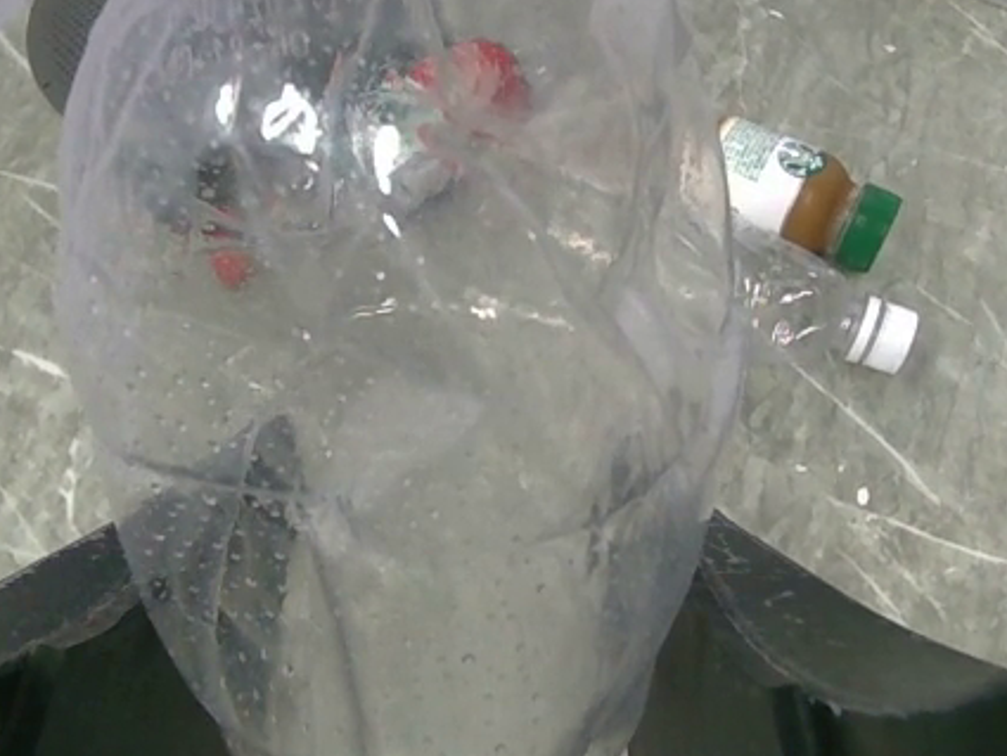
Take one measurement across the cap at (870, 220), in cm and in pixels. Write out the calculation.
Actual size ≈ 4.1 cm
Edge pixels: (847, 268), (886, 190)
Apparent size = √((886 - 847)² + (268 - 190)²) = 87 px
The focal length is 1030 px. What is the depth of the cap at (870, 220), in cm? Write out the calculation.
Distance = focal length · actual size / apparent size = 1030 · 4.1 / 87 = 48.5 cm
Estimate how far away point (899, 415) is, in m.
0.471
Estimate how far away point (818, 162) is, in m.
0.479
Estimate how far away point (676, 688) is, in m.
0.093
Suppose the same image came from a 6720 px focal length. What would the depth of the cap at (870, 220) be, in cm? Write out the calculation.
Distance = focal length · actual size / apparent size = 6720 · 4.1 / 87 = 316.7 cm
